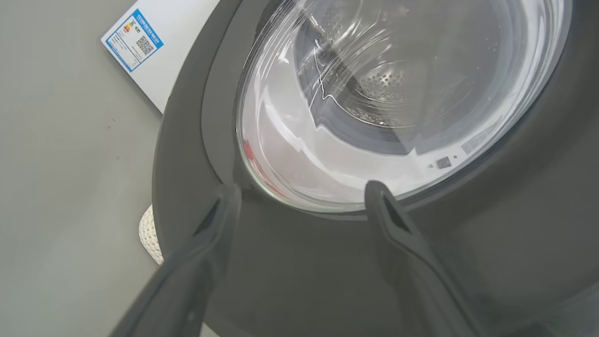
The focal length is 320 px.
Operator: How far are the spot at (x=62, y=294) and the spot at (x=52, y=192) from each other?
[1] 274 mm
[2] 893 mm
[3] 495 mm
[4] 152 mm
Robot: 4
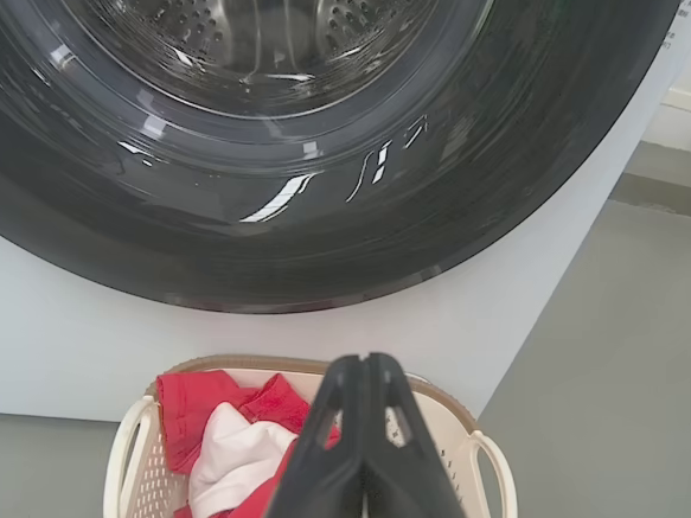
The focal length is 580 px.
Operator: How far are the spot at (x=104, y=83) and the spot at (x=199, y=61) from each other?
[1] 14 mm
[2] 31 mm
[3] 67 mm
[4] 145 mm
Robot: 3
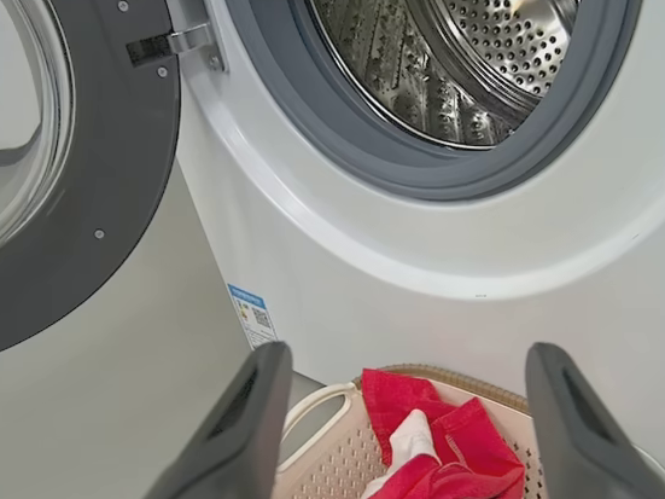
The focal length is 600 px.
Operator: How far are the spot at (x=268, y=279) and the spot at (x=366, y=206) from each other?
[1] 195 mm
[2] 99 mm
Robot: 1
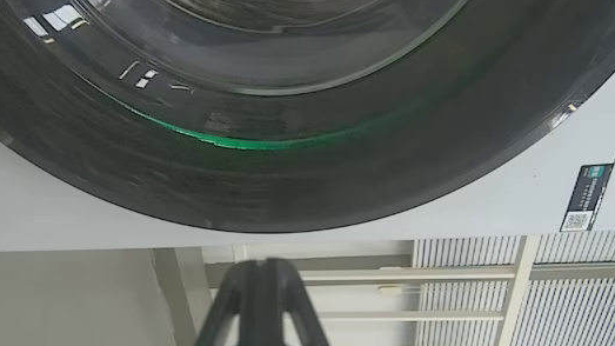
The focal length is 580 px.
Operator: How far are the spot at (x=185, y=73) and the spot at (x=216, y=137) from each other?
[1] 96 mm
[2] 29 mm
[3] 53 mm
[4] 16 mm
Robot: 3
